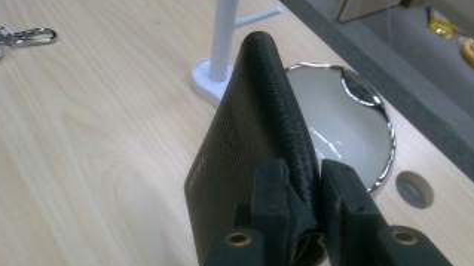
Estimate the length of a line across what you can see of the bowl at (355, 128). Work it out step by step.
Physical span ≈ 10.9 cm
Edges: (327, 64), (373, 192)
Span in pixels = √((373 - 327)² + (192 - 64)²) = 136 px
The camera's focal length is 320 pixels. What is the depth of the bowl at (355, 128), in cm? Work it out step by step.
Depth = focal length × physical span / span in pixels = 320 × 10.9 / 136 = 25.6 cm
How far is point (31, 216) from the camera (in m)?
0.25
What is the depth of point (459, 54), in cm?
194.1
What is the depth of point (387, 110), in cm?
25.2
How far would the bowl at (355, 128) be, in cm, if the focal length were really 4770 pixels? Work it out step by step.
Depth = focal length × physical span / span in pixels = 4770 × 10.9 / 136 = 382.3 cm
